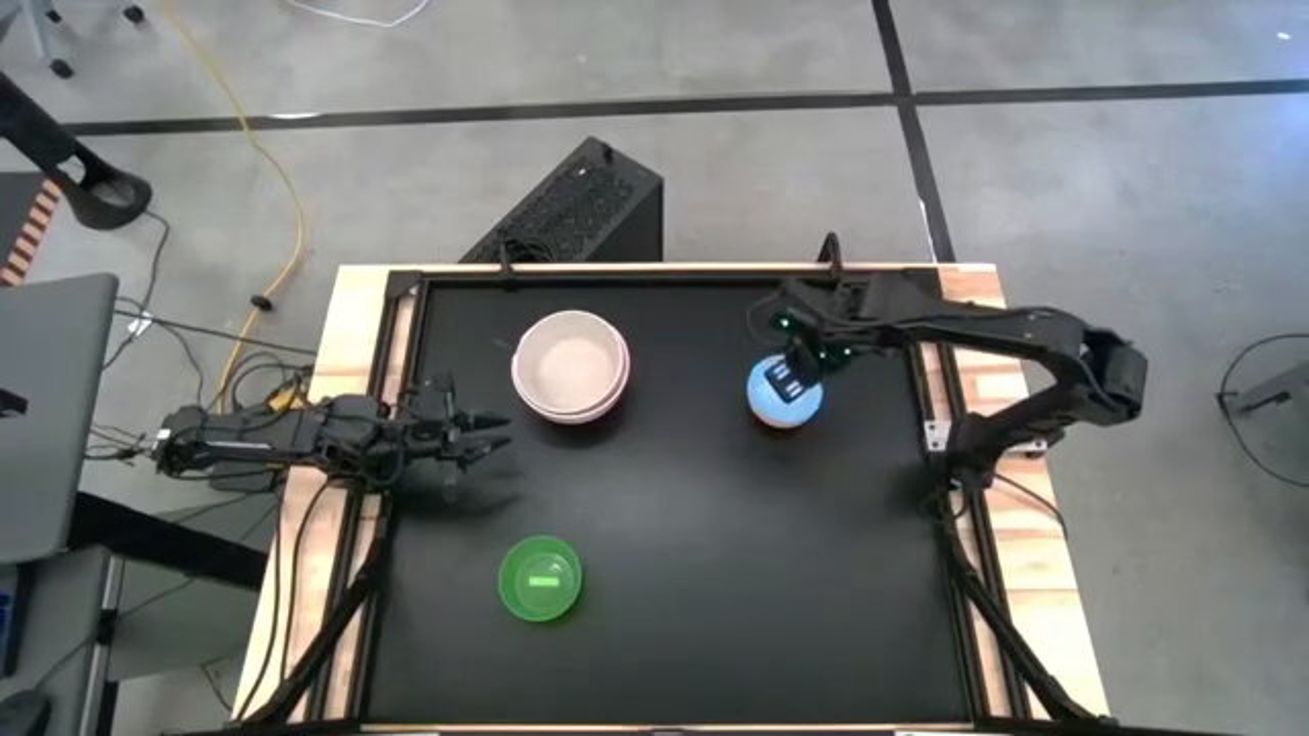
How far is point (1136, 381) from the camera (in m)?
0.67
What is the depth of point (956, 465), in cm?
91.7
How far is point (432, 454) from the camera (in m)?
0.89
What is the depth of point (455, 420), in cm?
92.2
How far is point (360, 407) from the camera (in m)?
0.80
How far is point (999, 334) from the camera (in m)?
0.68
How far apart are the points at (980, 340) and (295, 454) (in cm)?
84.6
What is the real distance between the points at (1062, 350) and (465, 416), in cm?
72.8
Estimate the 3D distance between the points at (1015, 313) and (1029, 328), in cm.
2.2
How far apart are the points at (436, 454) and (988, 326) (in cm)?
69.9
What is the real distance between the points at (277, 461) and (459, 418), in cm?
27.3
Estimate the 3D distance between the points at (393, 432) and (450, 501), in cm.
12.0
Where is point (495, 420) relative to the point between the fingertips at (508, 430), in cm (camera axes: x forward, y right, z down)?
-0.2, -1.7, -1.5
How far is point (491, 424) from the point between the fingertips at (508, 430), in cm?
2.6
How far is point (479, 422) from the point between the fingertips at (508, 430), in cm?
4.2
